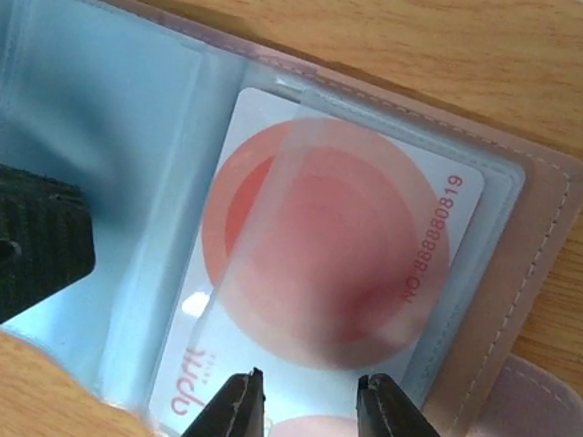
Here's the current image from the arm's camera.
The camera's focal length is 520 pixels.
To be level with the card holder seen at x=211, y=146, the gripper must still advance 0.043 m.
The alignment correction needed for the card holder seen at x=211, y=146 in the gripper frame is 0.023 m to the left and 0.035 m up.
